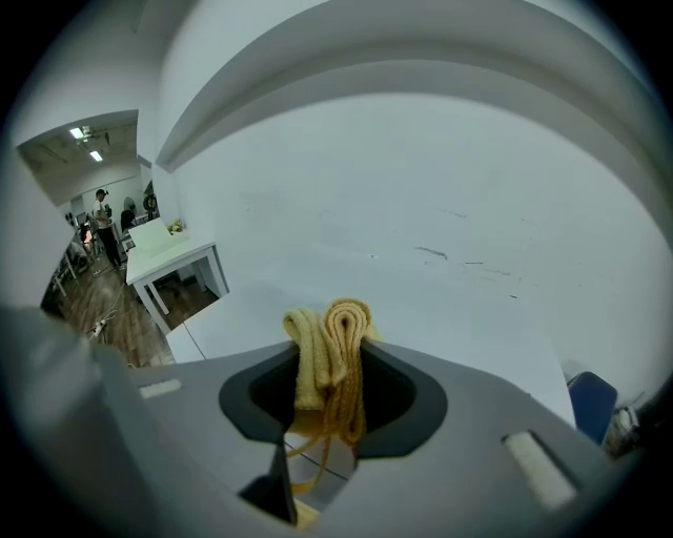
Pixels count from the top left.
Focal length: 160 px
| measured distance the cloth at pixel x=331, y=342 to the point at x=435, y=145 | 15.4 inches. |
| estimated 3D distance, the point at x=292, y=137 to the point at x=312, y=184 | 6.5 inches. |
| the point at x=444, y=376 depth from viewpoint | 2.1 inches. |
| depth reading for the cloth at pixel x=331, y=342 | 3.4 inches. |
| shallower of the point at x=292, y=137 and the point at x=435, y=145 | The point at x=435, y=145. |
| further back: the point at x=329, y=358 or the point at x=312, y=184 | The point at x=312, y=184. |
